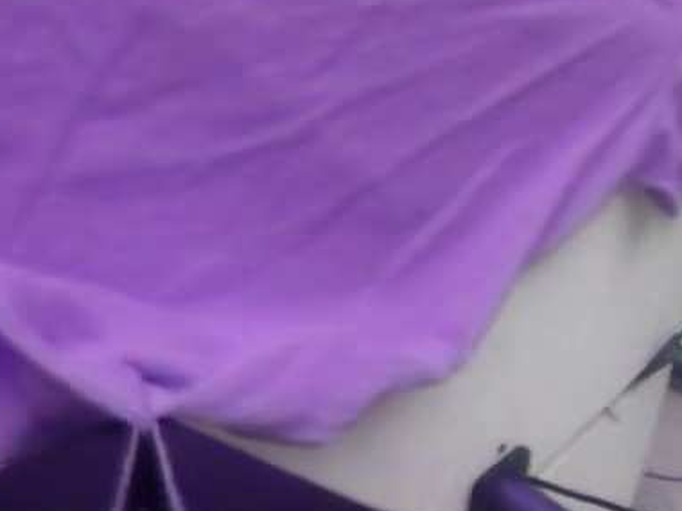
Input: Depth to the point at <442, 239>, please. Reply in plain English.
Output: That's 24 cm.
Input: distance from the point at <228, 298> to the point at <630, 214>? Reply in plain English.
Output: Straight line: 28 cm.
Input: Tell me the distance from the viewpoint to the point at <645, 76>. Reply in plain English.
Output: Roughly 32 cm from the viewpoint.
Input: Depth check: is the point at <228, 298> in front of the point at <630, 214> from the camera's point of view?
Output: yes
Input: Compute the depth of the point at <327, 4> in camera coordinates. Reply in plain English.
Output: Estimated at 19 cm.
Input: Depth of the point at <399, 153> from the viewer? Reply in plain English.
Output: The point at <399, 153> sits about 22 cm away.
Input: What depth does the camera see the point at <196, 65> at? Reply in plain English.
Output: It's 16 cm away.
